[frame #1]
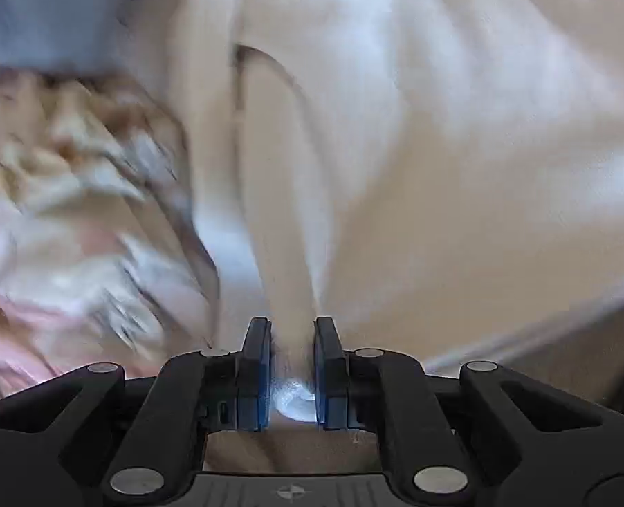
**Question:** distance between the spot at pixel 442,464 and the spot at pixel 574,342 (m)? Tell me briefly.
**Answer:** Around 0.223 m.

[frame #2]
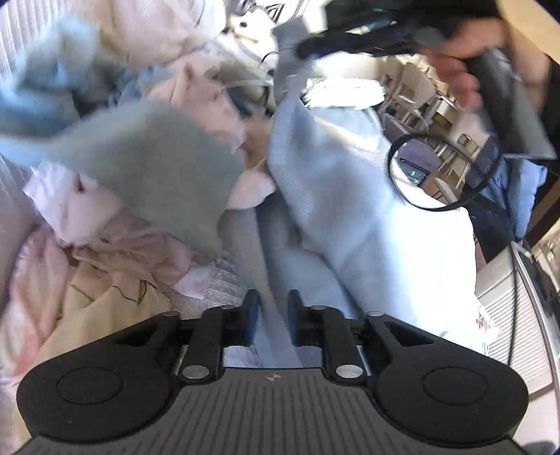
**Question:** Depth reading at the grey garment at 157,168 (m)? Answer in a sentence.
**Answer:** The grey garment at 157,168 sits about 0.134 m away.

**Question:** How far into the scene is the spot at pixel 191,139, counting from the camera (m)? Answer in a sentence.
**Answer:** The depth is 0.151 m.

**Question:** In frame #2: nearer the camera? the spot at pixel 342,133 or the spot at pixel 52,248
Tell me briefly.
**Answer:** The spot at pixel 52,248.

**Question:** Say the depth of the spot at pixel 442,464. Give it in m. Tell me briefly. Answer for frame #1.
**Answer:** Close to 0.066 m.

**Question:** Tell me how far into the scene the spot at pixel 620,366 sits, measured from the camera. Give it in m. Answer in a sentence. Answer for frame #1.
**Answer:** The depth is 0.245 m.

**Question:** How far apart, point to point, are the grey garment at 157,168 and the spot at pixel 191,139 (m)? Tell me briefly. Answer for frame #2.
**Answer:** Approximately 0.031 m.

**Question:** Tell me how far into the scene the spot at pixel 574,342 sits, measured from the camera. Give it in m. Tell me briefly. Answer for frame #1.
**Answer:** Roughly 0.251 m from the viewpoint.

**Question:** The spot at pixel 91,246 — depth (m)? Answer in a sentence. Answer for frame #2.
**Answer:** The camera is 0.136 m from the spot at pixel 91,246.

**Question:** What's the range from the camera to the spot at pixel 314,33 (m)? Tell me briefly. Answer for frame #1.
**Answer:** 0.260 m.

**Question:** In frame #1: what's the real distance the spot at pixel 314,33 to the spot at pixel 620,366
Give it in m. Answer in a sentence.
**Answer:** I'd say 0.248 m.

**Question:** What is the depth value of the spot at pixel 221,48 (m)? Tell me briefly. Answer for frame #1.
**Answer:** Estimated at 0.249 m.

